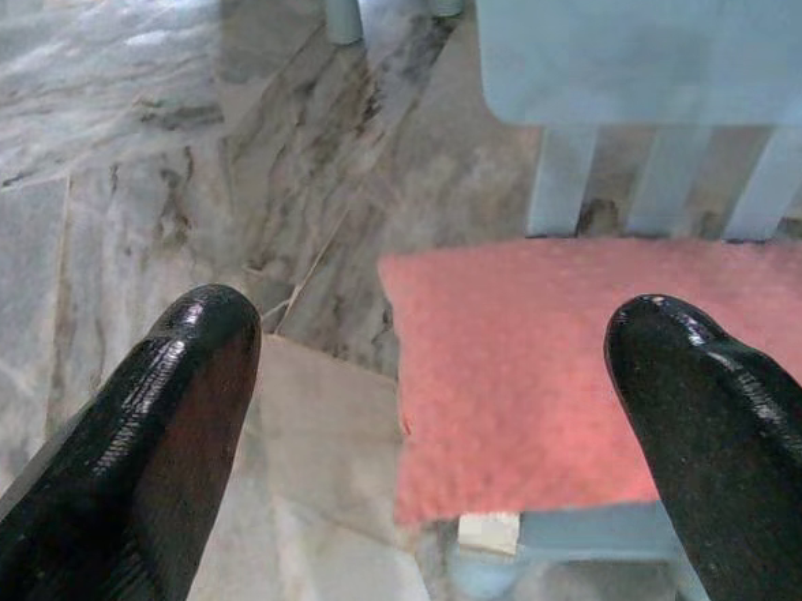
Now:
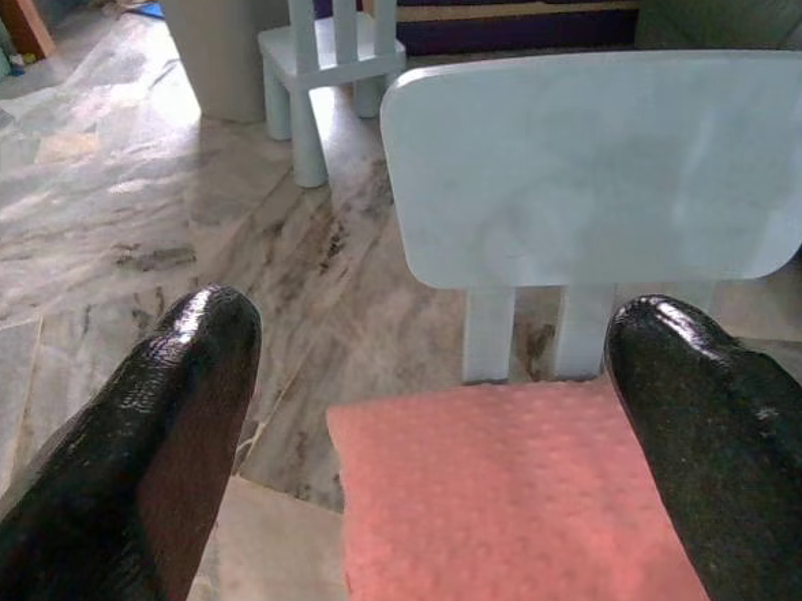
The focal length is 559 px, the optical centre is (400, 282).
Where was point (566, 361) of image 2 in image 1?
[642, 216]
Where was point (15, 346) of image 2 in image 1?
[45, 202]
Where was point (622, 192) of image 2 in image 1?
[751, 5]
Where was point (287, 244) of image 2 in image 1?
[319, 105]
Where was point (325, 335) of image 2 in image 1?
[361, 200]
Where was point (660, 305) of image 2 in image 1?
on the gripper
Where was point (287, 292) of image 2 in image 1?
[321, 155]
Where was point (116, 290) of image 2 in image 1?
[143, 149]
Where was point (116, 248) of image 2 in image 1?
[139, 105]
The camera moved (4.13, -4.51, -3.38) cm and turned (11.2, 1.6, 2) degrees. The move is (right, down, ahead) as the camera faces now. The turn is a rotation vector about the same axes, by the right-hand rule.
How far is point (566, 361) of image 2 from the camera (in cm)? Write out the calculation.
Same point in image 1: (642, 216)
Lens distortion: small
Without the rotation = (642, 216) rotated by (-11.2, -1.6, -2) degrees = (622, 318)
Disparity in x = 622 - 566 = 56 px
Pixels from centre = 622 - 400 = 222 px
Depth = (focal length * move right - pixels from centre * move ahead) / disparity = (559 * 4.13 - 222 * (-3.38)) / 56 = (2308.67 - (-750.36)) / 56 = 3059.03 / 56 = 54.6 cm
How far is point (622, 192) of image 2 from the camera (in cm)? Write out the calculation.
Same point in image 1: (751, 5)
Lens distortion: small
Without the rotation = (751, 5) rotated by (-11.2, -1.6, -2) degrees = (698, 123)
Disparity in x = 698 - 622 = 76 px
Pixels from centre = 698 - 400 = 298 px
Depth = (focal length * move right - pixels from centre * move ahead) / disparity = (559 * 4.13 - 298 * (-3.38)) / 76 = (2308.67 - (-1007.24)) / 76 = 3315.91 / 76 = 43.6 cm
